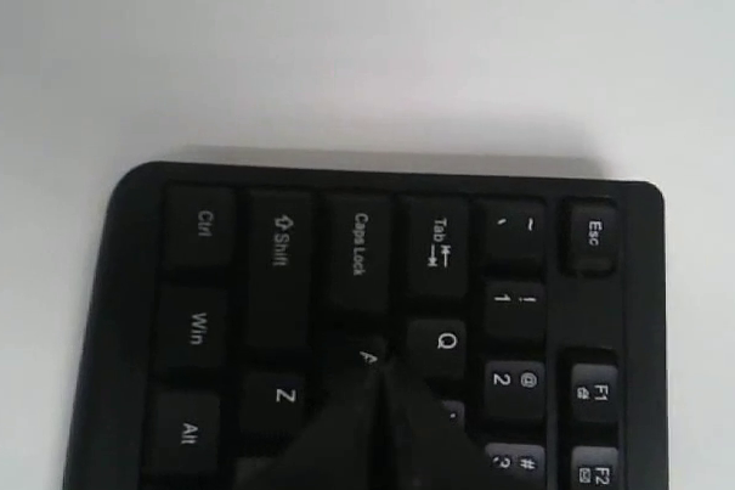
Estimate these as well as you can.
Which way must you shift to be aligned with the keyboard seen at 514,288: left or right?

right

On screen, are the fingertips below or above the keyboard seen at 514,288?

Below

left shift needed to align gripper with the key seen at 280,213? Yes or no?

Yes

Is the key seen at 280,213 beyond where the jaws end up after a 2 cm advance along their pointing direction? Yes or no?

Yes

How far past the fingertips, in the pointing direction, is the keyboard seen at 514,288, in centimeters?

3.3

